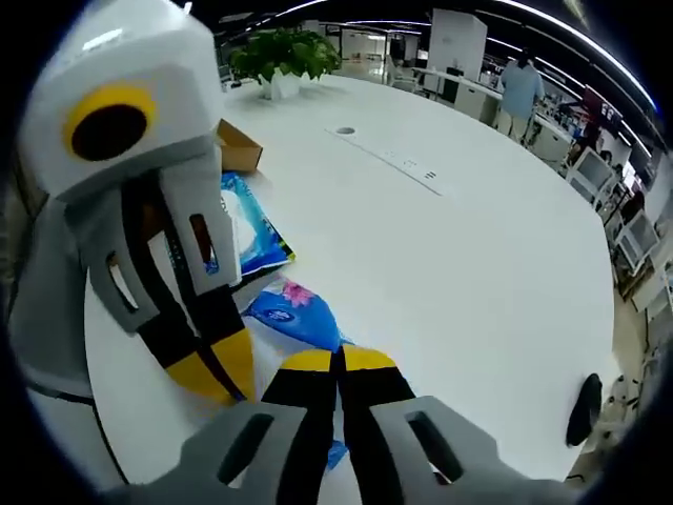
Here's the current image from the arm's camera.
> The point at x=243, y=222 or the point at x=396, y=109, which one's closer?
point at x=243, y=222
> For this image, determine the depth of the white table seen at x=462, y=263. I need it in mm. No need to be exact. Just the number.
220
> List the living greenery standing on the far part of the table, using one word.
Plant
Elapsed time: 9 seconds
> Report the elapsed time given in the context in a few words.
9 seconds
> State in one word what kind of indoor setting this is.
Office
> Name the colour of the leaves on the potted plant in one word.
Green
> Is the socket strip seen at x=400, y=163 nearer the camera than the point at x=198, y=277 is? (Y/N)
N
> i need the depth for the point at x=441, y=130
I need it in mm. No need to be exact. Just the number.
467
